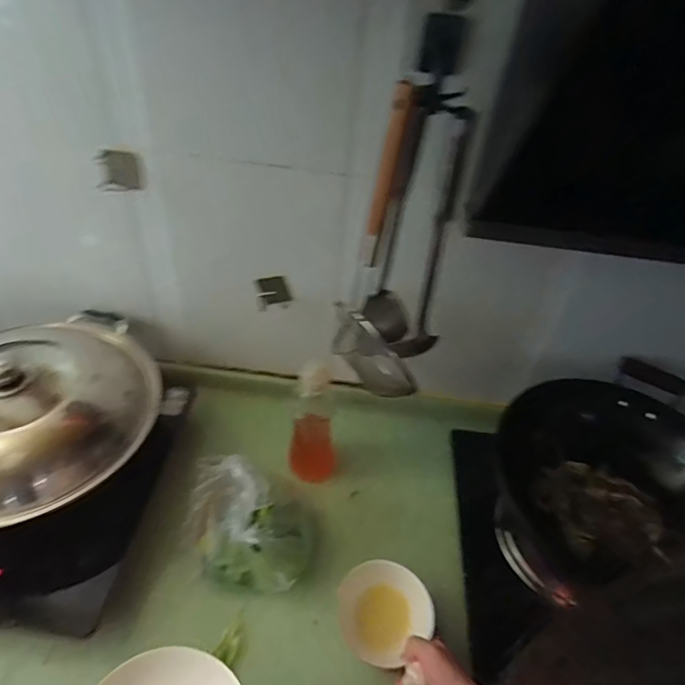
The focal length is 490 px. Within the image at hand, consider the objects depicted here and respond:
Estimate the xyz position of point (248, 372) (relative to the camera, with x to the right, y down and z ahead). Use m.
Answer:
(-0.169, 0.053, 0.872)

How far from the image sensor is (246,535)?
1.964ft

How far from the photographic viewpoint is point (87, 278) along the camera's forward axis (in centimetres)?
89.7

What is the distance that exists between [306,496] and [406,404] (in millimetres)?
263

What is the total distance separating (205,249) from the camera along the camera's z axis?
0.734 meters

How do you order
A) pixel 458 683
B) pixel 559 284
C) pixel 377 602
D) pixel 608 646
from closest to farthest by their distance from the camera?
pixel 458 683 < pixel 377 602 < pixel 608 646 < pixel 559 284

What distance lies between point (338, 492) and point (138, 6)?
2.258 ft

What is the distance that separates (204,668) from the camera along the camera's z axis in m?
0.472

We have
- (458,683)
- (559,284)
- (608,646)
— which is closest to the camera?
(458,683)

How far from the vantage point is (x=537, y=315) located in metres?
0.893

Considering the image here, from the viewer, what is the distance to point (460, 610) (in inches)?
26.93

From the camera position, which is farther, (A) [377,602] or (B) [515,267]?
(B) [515,267]

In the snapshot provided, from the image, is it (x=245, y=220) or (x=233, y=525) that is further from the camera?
(x=245, y=220)

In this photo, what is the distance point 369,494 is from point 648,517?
1.325ft

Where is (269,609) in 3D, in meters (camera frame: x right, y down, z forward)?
(-0.097, 0.354, 0.643)

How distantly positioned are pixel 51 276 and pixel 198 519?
519 mm

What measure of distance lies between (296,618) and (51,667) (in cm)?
31.5

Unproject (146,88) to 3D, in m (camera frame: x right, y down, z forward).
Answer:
(-0.240, -0.312, 0.594)

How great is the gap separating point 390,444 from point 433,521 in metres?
0.149

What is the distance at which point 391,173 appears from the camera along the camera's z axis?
20.82 inches

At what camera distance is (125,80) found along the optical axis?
58.9cm

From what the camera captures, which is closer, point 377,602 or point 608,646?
point 377,602

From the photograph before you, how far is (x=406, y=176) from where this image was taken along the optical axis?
571 millimetres
